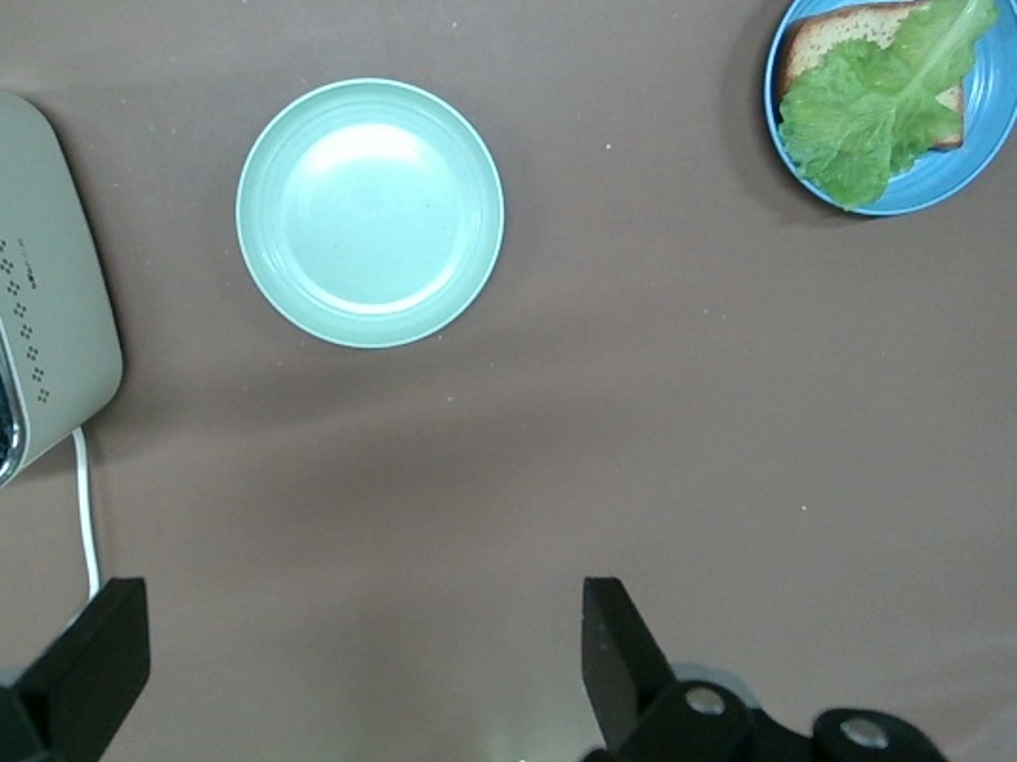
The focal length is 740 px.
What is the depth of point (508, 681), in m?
0.65
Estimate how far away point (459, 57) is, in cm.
54.9
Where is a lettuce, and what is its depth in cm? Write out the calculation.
Position in the image: (862, 114)
Edges: (873, 41), (949, 134)
Span in pixels = sqrt((949 - 873)^2 + (134 - 41)^2) = 120 px
True span ≈ 9.0 cm
Depth = focal length * true span / span in pixels = 740 * 9.0 / 120 = 55.5 cm
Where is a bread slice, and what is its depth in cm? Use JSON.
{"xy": [875, 21], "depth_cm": 53.2}
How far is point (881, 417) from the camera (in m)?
0.61
